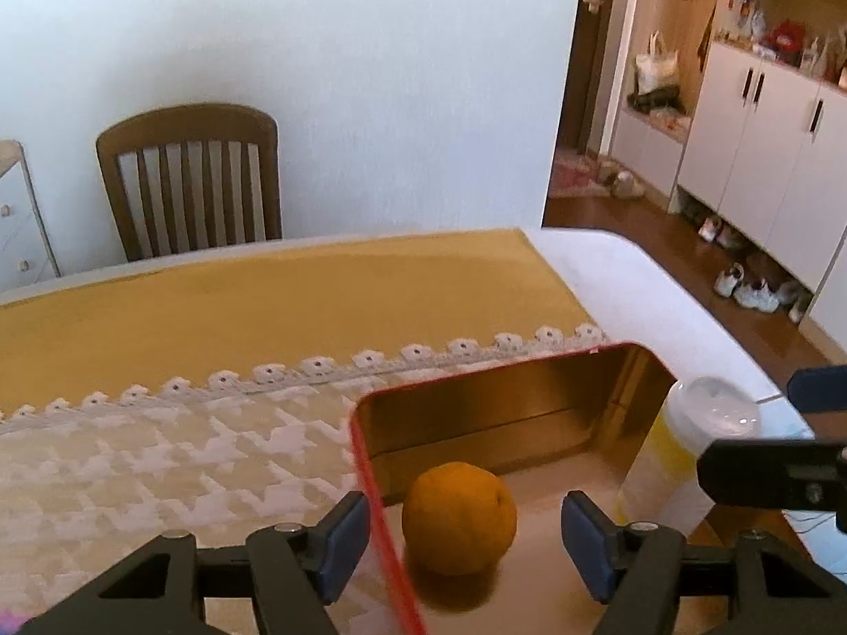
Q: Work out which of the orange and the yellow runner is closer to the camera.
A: the orange
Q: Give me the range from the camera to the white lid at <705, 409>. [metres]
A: 0.189 m
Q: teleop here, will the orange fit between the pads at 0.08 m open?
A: yes
